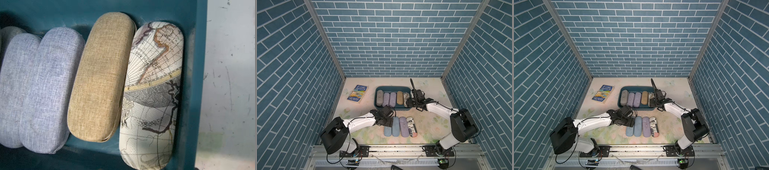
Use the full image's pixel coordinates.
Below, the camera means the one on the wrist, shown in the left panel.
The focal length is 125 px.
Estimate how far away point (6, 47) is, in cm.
19.5
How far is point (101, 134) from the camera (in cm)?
13.8
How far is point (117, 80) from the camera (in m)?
0.142
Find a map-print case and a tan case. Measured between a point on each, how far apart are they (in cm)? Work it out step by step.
Map-print case: at (153, 95), depth ≈ 13.1 cm
Tan case: at (100, 74), depth ≈ 14.4 cm
Difference in the image plane ≈ 6.5 cm
Depth difference = 14.4 - 13.1 = 1.3 cm
Straight-line distance = √(difference in the image plane² + depth difference²) = √(6.5² + 1.3²) = 6.6 cm
